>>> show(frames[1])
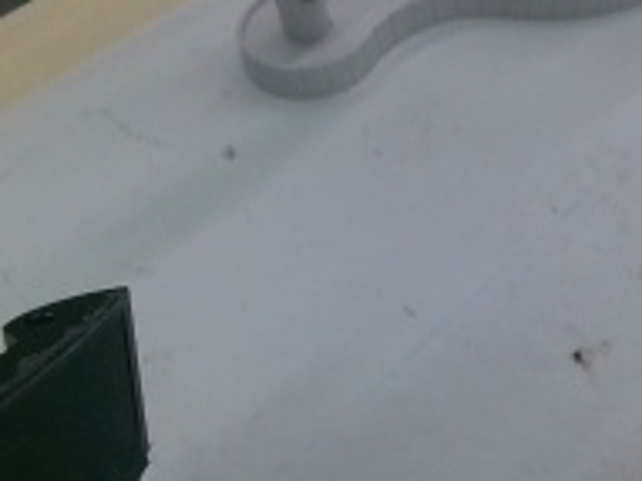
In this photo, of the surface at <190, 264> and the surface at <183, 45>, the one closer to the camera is the surface at <190, 264>.
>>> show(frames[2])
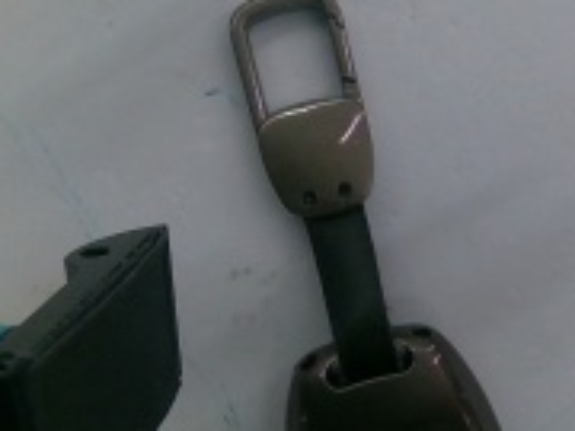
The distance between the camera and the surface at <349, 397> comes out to 12.0 centimetres.
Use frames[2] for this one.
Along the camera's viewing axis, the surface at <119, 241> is 10.0 centimetres out.
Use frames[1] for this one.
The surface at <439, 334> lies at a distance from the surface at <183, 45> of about 18.4 centimetres.
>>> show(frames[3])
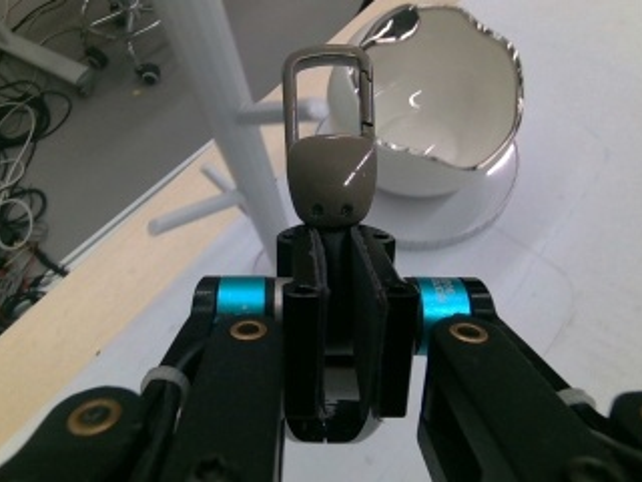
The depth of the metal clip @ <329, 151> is 11.5 centimetres.
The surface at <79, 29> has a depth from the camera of 144.7 centimetres.
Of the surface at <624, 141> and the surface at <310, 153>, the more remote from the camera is the surface at <624, 141>.
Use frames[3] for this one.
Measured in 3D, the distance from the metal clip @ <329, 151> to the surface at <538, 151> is 31.8 centimetres.
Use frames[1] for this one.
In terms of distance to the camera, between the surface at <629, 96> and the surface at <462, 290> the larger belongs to the surface at <629, 96>.
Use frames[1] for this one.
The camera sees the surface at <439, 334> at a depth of 23.4 centimetres.
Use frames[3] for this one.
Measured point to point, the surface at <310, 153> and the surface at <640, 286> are 31.0 centimetres apart.
